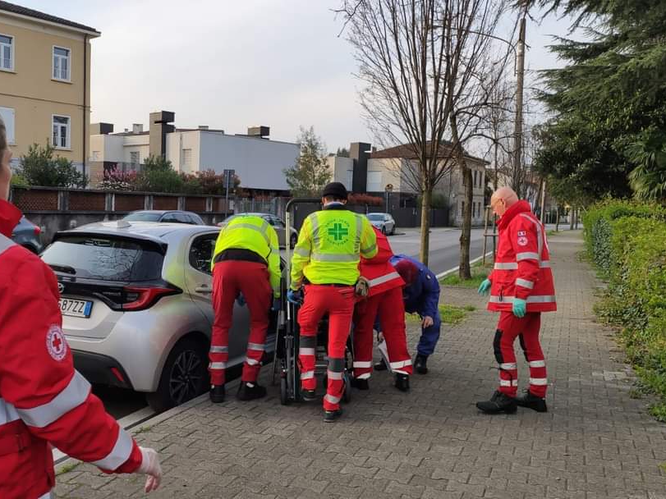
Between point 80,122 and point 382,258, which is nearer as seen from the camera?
point 382,258

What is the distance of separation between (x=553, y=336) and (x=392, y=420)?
192 inches

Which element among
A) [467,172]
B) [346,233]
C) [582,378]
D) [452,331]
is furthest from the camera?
[467,172]

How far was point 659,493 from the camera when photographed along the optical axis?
4.07 meters

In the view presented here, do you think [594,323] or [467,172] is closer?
[594,323]

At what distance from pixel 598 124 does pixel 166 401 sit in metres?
17.6

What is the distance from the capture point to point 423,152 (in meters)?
12.3

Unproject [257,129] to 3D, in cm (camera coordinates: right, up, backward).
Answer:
(-707, 1124, -6257)

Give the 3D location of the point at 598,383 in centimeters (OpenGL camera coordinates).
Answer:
(267, -135, -682)

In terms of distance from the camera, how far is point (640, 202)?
17.3m

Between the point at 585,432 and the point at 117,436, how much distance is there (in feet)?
14.1

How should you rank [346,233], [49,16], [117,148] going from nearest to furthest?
1. [346,233]
2. [49,16]
3. [117,148]

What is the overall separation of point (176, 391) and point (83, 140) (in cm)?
3286

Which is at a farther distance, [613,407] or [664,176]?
[664,176]

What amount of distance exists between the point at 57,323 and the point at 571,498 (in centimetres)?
330

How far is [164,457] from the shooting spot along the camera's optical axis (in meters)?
4.43

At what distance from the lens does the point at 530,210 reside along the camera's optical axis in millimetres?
5871

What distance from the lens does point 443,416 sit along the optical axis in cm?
553

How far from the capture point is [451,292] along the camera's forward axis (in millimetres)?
14252

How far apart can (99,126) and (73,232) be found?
62792mm

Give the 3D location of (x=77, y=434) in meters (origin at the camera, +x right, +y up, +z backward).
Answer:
(-0.71, -0.51, -1.84)

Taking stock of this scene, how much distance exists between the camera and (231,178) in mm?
29884

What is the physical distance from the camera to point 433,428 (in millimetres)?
5219
